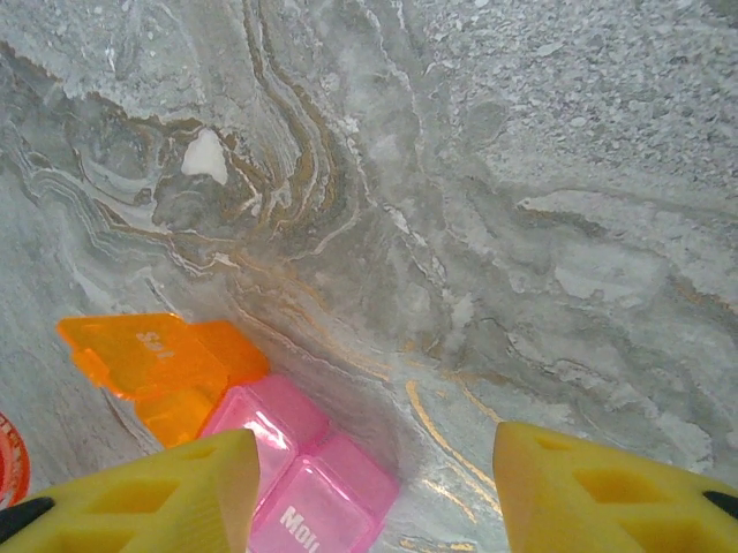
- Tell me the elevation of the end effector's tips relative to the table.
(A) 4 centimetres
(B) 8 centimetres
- (A)
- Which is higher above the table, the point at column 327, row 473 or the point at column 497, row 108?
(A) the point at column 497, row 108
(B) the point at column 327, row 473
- (B)
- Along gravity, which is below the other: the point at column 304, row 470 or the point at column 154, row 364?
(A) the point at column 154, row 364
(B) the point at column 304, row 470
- (B)
